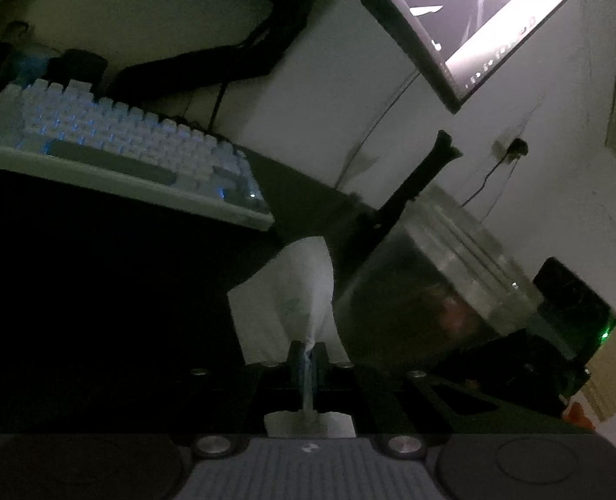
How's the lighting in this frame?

It's dim, with much of the desk surface lost in near-black shadow.

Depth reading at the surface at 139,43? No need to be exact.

Roughly 348 millimeters.

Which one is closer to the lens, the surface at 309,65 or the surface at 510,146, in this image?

The surface at 309,65.

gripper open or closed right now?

Looks closed, or nearly so

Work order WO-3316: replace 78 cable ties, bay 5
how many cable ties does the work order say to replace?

78 cable ties

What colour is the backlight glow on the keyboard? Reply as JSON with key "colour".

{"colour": "blue"}

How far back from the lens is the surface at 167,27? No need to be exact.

Roughly 351 millimeters.

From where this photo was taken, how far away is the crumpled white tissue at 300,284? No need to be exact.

Roughly 149 millimeters.

